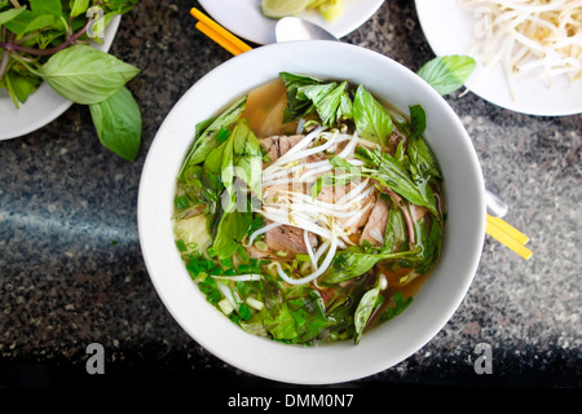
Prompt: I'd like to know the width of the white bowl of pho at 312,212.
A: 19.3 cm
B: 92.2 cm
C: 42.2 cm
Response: A

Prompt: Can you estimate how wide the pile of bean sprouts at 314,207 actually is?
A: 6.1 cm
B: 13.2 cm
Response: A

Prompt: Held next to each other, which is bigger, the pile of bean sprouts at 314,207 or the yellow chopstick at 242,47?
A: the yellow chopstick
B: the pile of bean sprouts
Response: A

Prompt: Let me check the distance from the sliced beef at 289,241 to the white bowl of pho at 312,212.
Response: 2.2 cm.

